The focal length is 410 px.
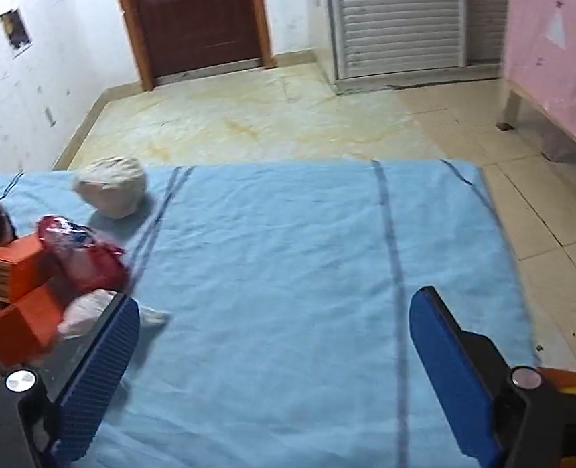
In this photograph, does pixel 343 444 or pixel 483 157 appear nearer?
pixel 343 444

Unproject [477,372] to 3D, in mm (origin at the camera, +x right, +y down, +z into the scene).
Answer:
(41, 31, 80)

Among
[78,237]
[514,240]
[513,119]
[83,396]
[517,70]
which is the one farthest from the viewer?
[513,119]

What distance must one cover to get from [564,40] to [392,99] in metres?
1.02

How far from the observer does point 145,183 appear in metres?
0.31

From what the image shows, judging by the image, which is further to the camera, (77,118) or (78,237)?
(77,118)

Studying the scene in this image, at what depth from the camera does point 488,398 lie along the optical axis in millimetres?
72

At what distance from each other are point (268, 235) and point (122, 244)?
0.355 ft

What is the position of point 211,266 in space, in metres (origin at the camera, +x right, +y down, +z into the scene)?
(-0.049, 0.021, 0.260)

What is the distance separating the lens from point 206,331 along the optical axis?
0.734 feet

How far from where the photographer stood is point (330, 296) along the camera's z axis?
23.2 cm

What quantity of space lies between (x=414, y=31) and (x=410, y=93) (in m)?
0.34

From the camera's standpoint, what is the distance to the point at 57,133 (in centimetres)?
184.5

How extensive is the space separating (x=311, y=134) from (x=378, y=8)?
2.499 feet

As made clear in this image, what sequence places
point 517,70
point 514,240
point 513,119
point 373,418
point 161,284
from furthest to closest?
point 513,119
point 517,70
point 514,240
point 161,284
point 373,418

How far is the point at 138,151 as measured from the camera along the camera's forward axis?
6.354ft

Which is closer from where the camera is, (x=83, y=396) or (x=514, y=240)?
(x=83, y=396)

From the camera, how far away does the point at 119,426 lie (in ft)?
0.59

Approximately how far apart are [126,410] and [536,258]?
130.2 centimetres

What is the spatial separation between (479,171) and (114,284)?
0.28 metres

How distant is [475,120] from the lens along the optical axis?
5.828 feet

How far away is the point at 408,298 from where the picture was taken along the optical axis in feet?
0.73

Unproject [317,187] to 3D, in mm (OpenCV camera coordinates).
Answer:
(22, -34, 305)
